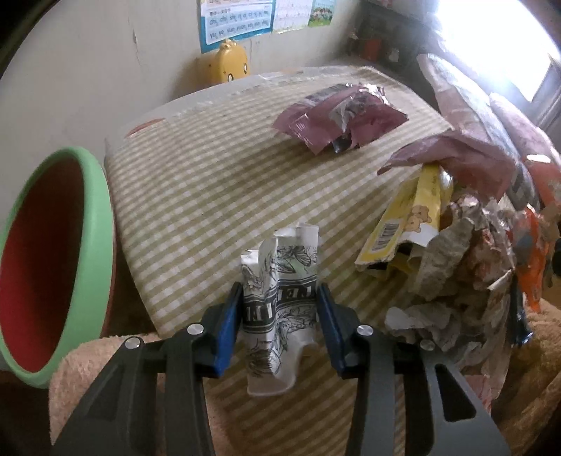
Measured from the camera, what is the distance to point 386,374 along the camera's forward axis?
0.051 meters

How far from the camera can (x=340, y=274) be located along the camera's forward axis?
0.474ft

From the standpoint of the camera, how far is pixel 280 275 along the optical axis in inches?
4.33

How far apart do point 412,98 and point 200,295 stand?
46.9cm

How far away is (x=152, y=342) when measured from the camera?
6.8cm

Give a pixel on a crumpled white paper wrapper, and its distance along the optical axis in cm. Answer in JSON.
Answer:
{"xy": [280, 253], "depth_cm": 11.0}

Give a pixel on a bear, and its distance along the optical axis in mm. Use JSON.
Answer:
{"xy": [410, 224], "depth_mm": 106}

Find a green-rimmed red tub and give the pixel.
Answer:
(52,259)

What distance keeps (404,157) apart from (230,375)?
19.7cm

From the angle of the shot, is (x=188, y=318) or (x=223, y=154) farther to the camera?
(x=223, y=154)

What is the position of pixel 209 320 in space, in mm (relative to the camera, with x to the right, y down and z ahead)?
(-30, 36, 83)

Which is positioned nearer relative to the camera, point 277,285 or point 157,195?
point 277,285

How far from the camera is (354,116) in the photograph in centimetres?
17.8

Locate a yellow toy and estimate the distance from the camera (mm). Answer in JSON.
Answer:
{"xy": [229, 65], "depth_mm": 441}

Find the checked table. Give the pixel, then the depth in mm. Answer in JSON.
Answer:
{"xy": [210, 175], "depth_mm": 165}

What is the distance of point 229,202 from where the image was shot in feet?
0.515

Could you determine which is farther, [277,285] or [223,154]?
[223,154]

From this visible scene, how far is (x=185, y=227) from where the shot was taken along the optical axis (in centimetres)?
14.4

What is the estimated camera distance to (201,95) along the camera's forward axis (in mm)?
218

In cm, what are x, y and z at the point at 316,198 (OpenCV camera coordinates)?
(2.8, -3.0, 16.7)

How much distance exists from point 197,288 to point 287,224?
76 millimetres

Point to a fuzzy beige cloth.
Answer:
(88,368)

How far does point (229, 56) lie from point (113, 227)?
0.564m
